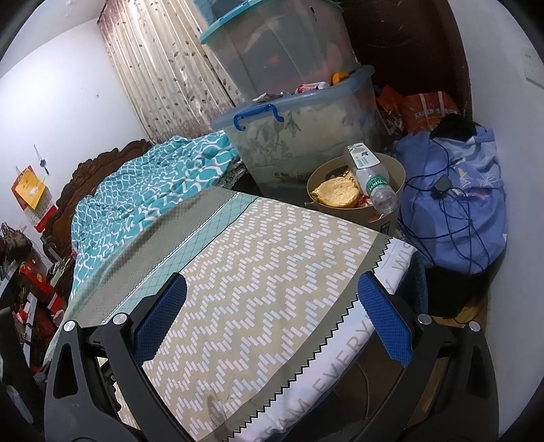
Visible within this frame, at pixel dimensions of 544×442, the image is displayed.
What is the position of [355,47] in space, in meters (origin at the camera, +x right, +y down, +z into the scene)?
(0.479, -0.989, 0.834)

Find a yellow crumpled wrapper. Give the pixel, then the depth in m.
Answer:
(336,191), 0.393 m

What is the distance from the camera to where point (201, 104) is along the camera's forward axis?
1.47 meters

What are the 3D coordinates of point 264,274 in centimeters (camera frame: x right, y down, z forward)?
(-1.1, 7.9, 28.7)

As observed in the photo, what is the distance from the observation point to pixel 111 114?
1720mm

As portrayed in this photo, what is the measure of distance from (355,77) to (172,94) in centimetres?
165.0

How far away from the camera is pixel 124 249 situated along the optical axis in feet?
1.80

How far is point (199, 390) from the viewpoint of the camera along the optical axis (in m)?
0.17

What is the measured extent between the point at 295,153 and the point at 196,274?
1.324 feet

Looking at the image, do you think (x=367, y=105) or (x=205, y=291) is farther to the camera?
(x=367, y=105)

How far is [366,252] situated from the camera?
247mm

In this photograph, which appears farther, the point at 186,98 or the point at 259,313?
the point at 186,98

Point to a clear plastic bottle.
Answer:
(370, 179)

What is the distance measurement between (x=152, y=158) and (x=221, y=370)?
85.55 inches

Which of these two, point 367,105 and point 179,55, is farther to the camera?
point 179,55

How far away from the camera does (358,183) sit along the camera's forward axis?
1.221 feet

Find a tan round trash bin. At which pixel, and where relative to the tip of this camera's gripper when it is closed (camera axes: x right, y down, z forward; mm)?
(396,177), offset (270, -126, 266)

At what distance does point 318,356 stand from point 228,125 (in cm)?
60.2

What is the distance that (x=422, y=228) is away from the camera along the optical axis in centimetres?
45.1

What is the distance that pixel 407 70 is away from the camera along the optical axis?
0.76 meters
